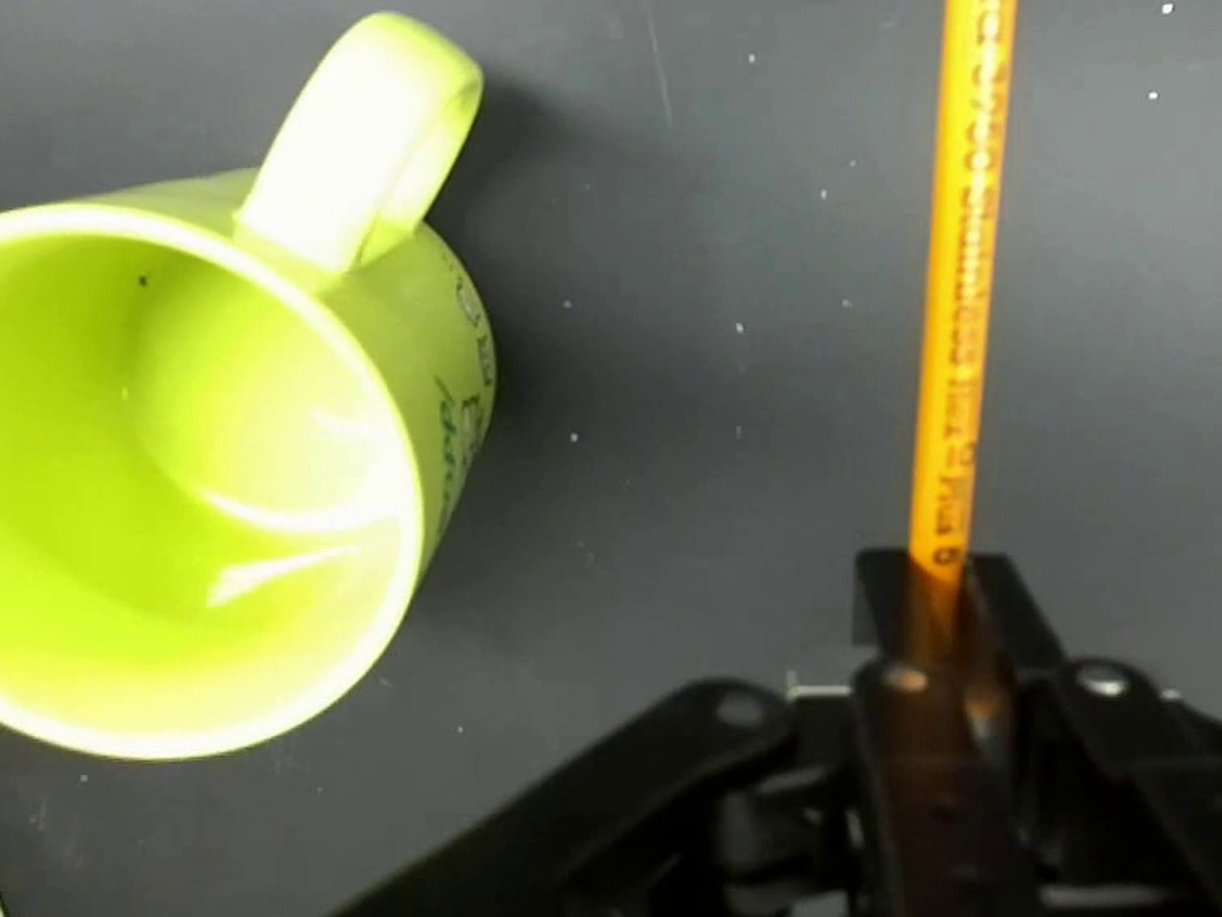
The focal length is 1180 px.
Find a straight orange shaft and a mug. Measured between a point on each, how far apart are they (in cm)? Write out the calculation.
Straight orange shaft: pixel (970, 210), depth ≈ 14.0 cm
Mug: pixel (152, 407), depth ≈ 25.8 cm
Gap across the image ≈ 15.5 cm
Depth gap = 25.8 - 14.0 = 11.8 cm
Distance = √(gap across the image² + depth gap²) = √(15.5² + 11.8²) = 19.5 cm
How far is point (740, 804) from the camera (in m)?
0.115
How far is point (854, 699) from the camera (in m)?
0.126
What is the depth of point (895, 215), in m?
0.259
